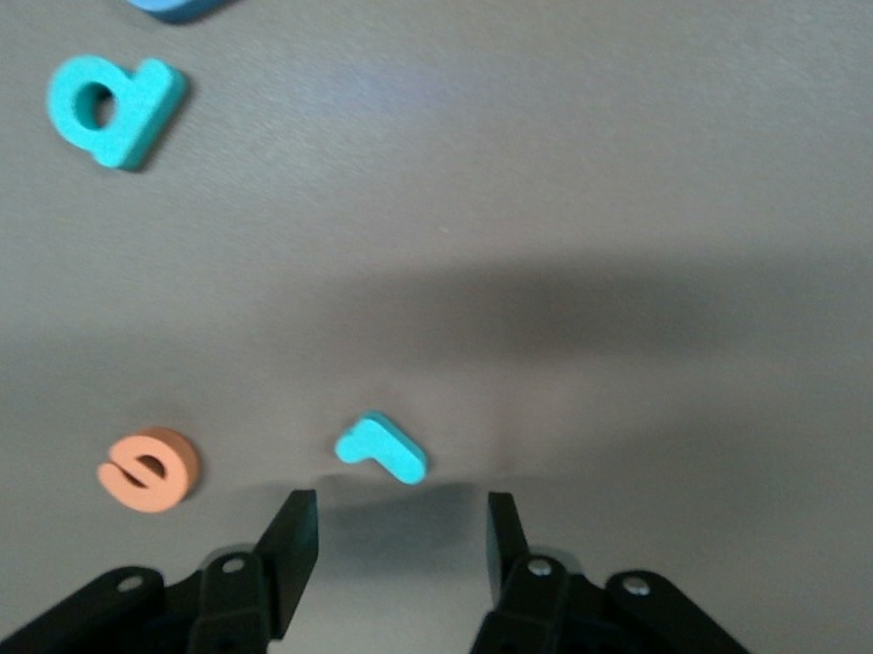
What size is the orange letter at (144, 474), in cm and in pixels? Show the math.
True size ≈ 2.7 cm
Endpoints: (119, 500), (182, 438)
Size in the image = √((182 - 119)² + (500 - 438)²) = 88 px
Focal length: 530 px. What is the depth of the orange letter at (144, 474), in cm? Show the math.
Distance from the camera = focal length · true size / size in the image = 530 · 2.7 / 88 = 16.3 cm
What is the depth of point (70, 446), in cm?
16.6
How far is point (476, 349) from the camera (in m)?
0.158
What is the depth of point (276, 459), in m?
0.166
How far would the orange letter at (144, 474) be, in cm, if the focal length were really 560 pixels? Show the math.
Distance from the camera = focal length · true size / size in the image = 560 · 2.7 / 88 = 17.2 cm
